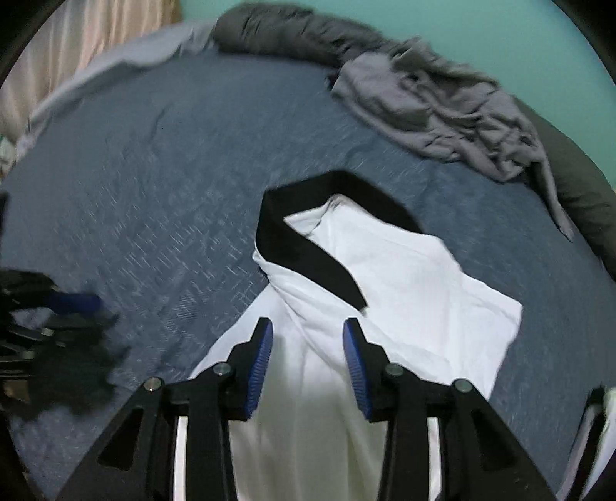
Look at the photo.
Nearer to camera: the black collar at 326,269, or the surface at 199,250?
The black collar at 326,269.
Nearer to camera: the surface at 316,272, or the surface at 301,225?
The surface at 316,272.
Nearer to camera: the surface at 178,286, or the surface at 148,108?
The surface at 178,286.
Judging from the image, how far is the surface at 190,338 from the black collar at 326,269?
11.7 centimetres.
What's the length of the vector from the surface at 301,225 to the surface at 178,286?
11.6 centimetres.
how far away is the surface at 211,310 from the camera in this shot
17.2 centimetres.
The surface at 190,338 — depth?
16.1 centimetres.
